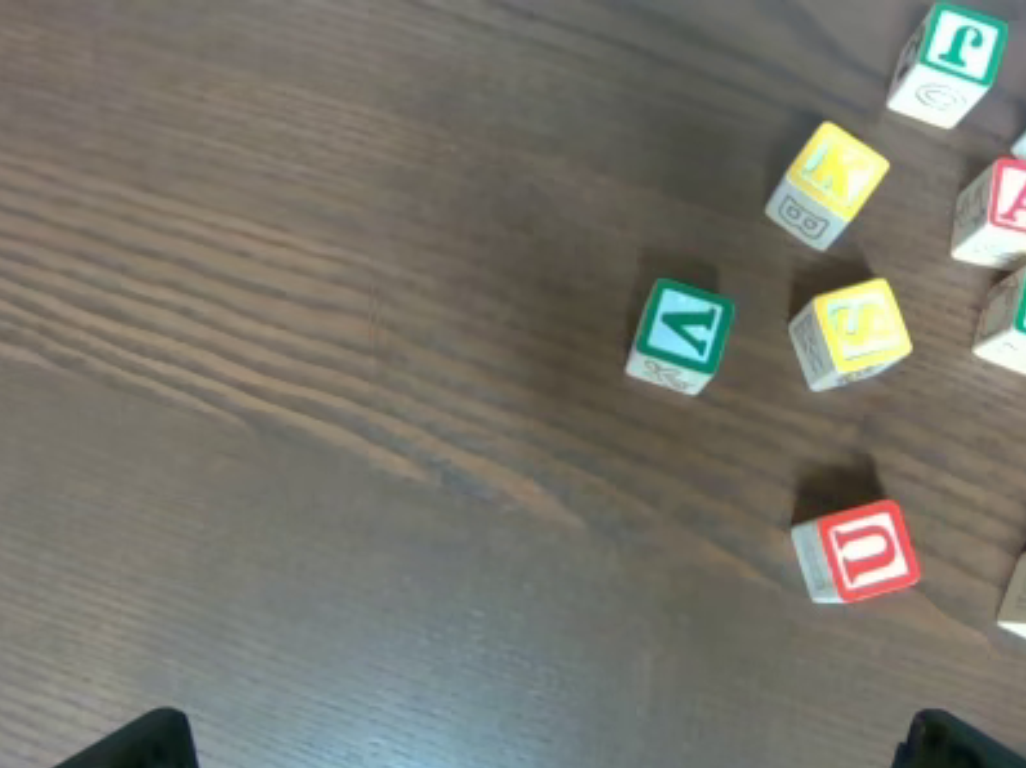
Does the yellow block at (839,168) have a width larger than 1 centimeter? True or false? true
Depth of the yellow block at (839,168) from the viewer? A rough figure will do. 31 centimeters
